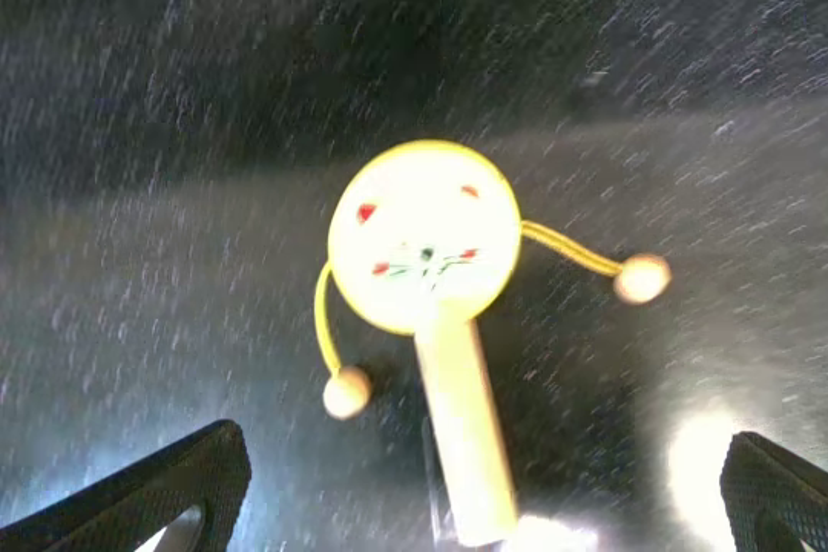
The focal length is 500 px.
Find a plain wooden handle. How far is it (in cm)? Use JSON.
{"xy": [448, 344], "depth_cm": 11.6}
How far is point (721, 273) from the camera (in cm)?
13.4
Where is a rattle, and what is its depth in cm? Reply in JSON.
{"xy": [428, 230], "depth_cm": 12.0}
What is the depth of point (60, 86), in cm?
15.4
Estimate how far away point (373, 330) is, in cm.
14.1
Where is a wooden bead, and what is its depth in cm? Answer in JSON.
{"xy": [643, 281], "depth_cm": 12.8}
